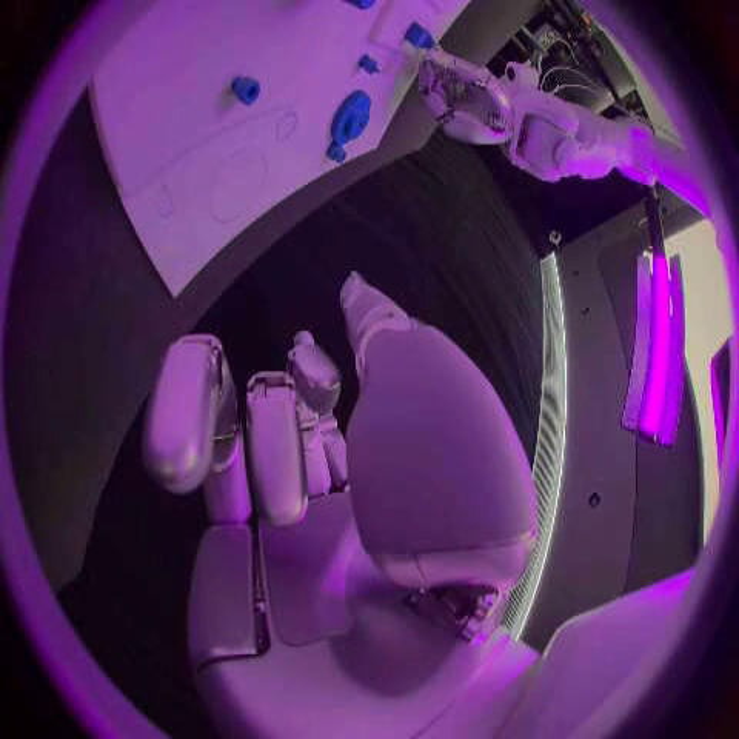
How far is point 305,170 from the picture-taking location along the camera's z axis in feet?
0.673

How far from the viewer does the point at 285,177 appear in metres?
0.186

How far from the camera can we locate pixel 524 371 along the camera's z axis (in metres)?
1.279

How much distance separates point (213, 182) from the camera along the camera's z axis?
110mm

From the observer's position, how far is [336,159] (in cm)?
21.5
